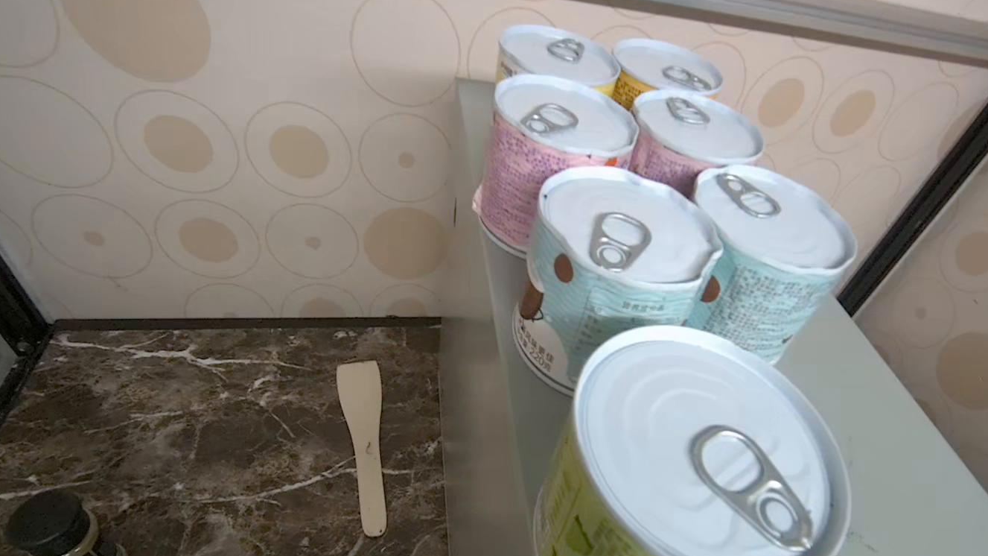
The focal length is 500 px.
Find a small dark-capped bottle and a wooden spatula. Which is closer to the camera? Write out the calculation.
Small dark-capped bottle: at (64, 542), depth: about 36.4 cm
Wooden spatula: at (362, 445), depth: about 55.8 cm
Comparison: 36.4 < 55.8
Answer: small dark-capped bottle
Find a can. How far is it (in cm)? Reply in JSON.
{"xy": [691, 492], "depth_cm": 12.4}
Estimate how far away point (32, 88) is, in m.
0.45
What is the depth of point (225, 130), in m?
0.51
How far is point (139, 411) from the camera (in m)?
0.54
